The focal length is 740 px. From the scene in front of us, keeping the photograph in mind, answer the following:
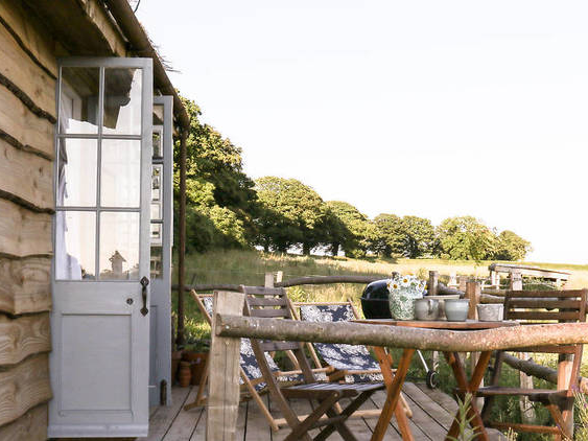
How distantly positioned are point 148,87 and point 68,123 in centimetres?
53

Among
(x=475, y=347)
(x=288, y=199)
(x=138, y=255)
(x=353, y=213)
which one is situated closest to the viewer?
(x=475, y=347)

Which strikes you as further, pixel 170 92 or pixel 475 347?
pixel 170 92

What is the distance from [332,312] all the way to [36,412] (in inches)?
106

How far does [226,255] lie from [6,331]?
21432 millimetres

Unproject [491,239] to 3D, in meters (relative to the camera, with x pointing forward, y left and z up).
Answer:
(18.72, -4.98, -0.49)

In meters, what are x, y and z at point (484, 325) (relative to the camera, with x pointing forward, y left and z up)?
(3.89, -1.00, -0.55)

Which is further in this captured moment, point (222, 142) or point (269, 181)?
point (269, 181)

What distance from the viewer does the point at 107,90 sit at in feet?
14.8

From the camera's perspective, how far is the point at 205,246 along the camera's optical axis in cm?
2393

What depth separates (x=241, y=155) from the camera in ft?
103

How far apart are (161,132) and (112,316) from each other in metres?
2.41

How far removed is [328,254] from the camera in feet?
163

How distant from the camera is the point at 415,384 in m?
6.65

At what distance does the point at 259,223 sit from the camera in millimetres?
42507

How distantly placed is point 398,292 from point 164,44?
317cm

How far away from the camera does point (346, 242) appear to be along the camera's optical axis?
166 ft

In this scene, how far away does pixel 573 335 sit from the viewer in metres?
2.57

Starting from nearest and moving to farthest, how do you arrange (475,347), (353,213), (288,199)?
1. (475,347)
2. (288,199)
3. (353,213)

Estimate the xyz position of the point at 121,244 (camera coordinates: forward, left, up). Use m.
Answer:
(4.43, 1.03, -0.14)

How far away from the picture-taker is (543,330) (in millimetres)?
2589

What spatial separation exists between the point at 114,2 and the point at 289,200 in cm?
4283

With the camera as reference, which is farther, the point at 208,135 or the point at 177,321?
the point at 208,135
